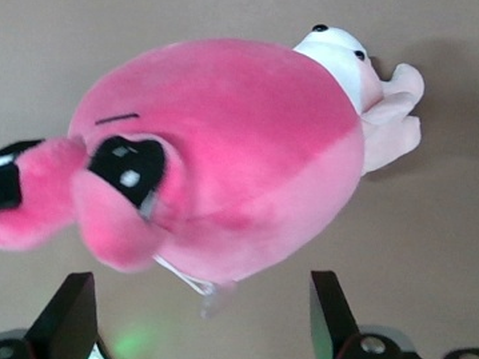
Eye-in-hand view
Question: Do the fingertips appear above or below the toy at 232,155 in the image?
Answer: below

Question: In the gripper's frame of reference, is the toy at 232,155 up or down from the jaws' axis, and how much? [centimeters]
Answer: up by 2.6cm

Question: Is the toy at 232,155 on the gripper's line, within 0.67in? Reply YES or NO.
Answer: NO

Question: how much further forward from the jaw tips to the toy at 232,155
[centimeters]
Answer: 8.3cm

